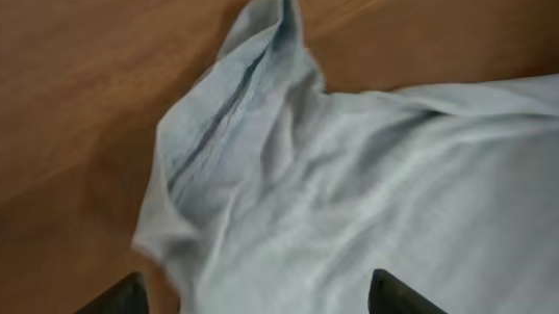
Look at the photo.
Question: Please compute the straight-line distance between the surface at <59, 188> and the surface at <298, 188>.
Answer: 0.134m

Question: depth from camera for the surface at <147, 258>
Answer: 0.178m

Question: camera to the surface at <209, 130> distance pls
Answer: 0.189m

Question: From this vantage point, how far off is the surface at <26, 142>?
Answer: 0.185m

